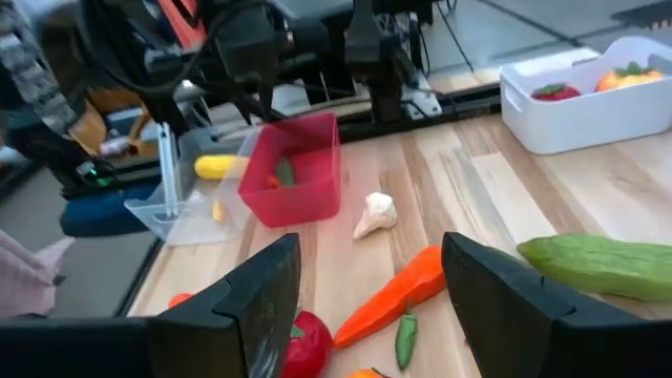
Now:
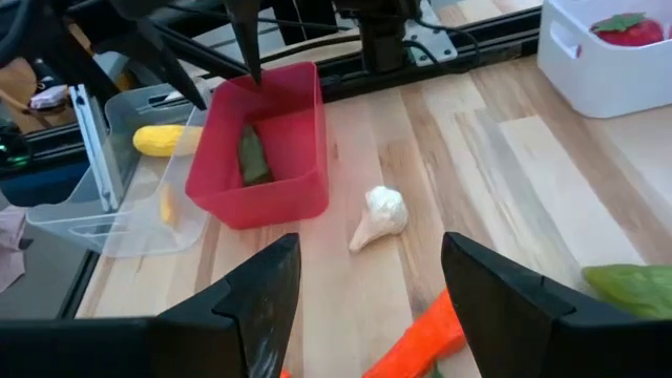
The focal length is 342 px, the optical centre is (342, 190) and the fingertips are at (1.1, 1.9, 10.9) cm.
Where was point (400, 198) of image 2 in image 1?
[391, 201]
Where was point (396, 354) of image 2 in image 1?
[379, 296]
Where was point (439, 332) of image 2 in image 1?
[411, 280]
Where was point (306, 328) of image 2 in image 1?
[317, 290]
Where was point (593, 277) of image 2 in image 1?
[522, 249]
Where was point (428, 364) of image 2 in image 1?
[400, 302]
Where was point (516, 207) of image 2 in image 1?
[477, 211]
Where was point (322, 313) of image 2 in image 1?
[330, 280]
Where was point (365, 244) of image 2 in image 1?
[365, 234]
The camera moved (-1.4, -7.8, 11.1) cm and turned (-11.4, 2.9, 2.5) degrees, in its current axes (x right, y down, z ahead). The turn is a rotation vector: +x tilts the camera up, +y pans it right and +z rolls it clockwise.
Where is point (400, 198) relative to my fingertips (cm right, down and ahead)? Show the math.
Match in image 1: (391, 201)
Lens distortion: small
Without the rotation = (391, 201) rotated by (11.4, -2.9, -2.5) degrees = (373, 131)
Shift in y = 131 - 198 = -67 px
Pixels from centre = 131 - 190 = -59 px
Depth = (focal length · move down - pixels from centre · move ahead) / shift = (342 · (-7.8) - (-59) · 11.1) / (-67) = (-2667.6 - (-654.9)) / (-67) = -2012.7 / (-67) = 30.0 cm
Right of the camera = (x - centre x) · depth / focal length = (400 - 342) · 30.0 / 342 = 5.1 cm
Down from the camera = (y - centre y) · depth / focal length = (198 - 190) · 30.0 / 342 = 0.7 cm
Offset = (right, down, depth) - fingertips = (5.1, 0.7, 30.0) - (1.1, 1.9, 10.9) = (4.0, -1.2, 19.1) cm
Is that point where the fingertips would close? no
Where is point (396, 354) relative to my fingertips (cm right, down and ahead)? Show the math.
Match in image 1: (379, 296)
Lens distortion: small
Without the rotation = (379, 296) rotated by (11.4, -2.9, -2.5) degrees = (363, 223)
Shift in y = 223 - 354 = -131 px
Pixels from centre = 223 - 190 = 33 px
Depth = (focal length · move down - pixels from centre · move ahead) / shift = (342 · (-7.8) - 33 · 11.1) / (-131) = (-2667.6 - 366.3) / (-131) = -3033.9 / (-131) = 23.2 cm
Right of the camera = (x - centre x) · depth / focal length = (396 - 342) · 23.2 / 342 = 3.7 cm
Down from the camera = (y - centre y) · depth / focal length = (354 - 190) · 23.2 / 342 = 11.1 cm
Offset = (right, down, depth) - fingertips = (3.7, 11.1, 23.2) - (1.1, 1.9, 10.9) = (2.6, 9.2, 12.3) cm
Is that point where the fingertips would close? no
